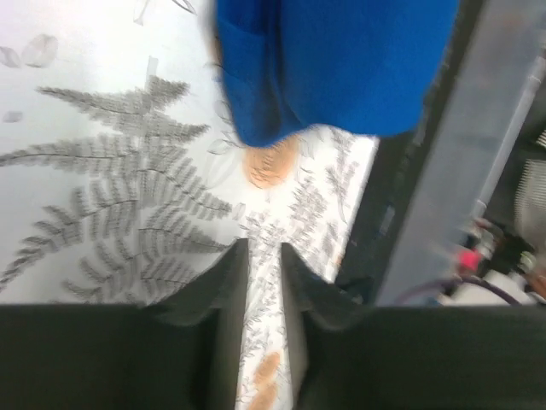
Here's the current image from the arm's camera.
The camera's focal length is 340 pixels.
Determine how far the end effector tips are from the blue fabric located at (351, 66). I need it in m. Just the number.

0.082

